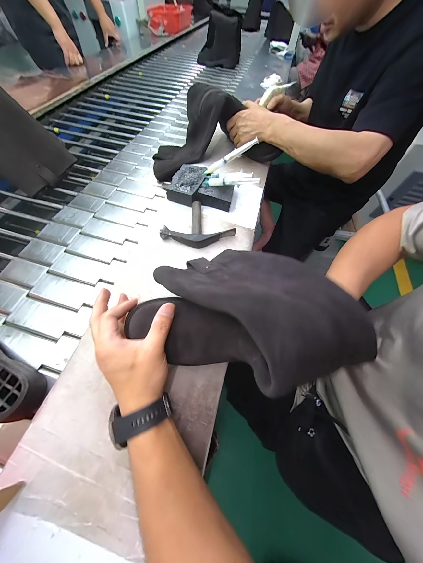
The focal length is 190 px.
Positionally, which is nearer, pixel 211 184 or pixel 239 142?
pixel 211 184

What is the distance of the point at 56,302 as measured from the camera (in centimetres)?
40.1

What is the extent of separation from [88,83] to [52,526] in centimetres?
155.1

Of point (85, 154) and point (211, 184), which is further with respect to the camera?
point (85, 154)

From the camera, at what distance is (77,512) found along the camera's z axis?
0.718 ft

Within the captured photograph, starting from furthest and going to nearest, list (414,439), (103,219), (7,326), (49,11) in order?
(49,11)
(103,219)
(7,326)
(414,439)

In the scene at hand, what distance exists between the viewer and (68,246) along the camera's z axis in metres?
0.472

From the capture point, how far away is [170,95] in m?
1.013

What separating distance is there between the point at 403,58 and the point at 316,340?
62.7 cm

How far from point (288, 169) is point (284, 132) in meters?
0.367

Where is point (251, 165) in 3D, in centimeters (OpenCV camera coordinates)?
(13.1, -37.9, 60.2)

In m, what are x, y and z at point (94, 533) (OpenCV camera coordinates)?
(-0.133, 0.287, 0.211)

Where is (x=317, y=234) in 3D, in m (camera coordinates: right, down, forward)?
(0.498, -0.221, 0.870)

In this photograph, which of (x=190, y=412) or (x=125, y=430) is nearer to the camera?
(x=125, y=430)

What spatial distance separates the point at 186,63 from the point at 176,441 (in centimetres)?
208.7

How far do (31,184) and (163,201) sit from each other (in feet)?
1.280

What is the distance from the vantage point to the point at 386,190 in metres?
1.056

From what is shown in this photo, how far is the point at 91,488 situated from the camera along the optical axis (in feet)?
0.751

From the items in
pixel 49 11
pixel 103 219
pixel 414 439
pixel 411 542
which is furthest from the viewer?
pixel 49 11

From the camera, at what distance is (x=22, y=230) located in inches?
30.15

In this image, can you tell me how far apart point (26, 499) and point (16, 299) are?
0.348 metres

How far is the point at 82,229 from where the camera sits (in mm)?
504

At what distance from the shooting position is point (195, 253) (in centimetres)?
41.6
